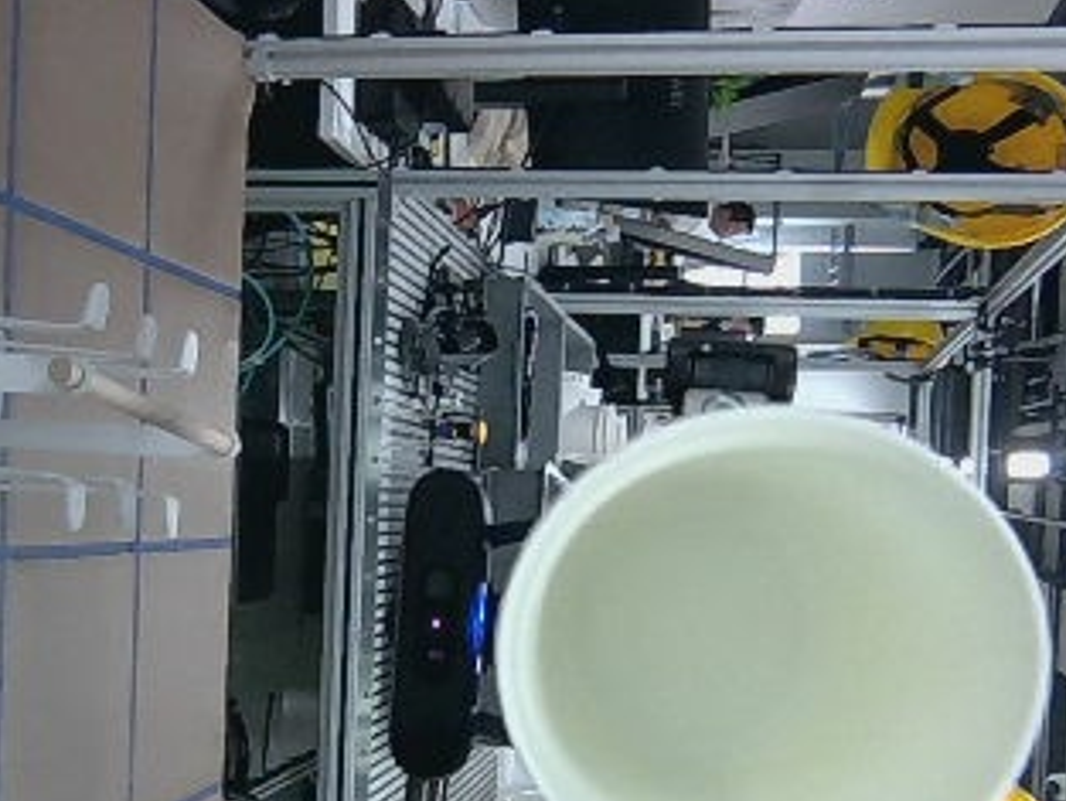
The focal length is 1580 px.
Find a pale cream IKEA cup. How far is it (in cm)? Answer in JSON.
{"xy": [767, 649], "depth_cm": 36.6}
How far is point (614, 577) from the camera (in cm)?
35.8
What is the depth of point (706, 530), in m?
0.357
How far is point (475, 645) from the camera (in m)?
0.447
